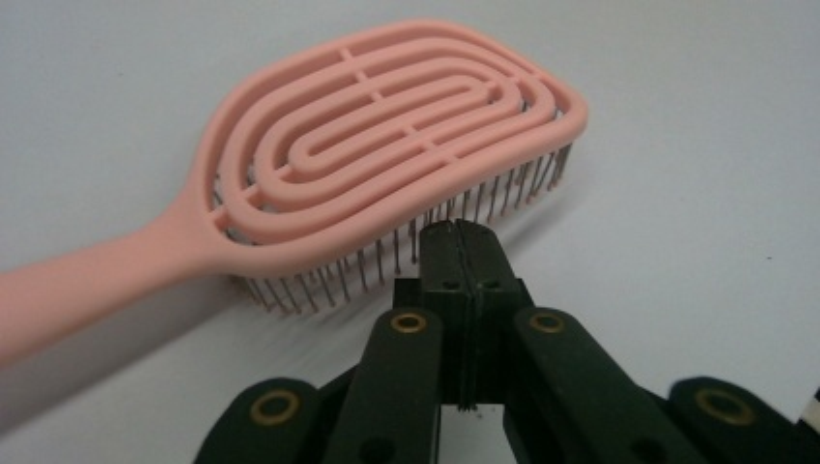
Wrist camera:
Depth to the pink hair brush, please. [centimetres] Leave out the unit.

12

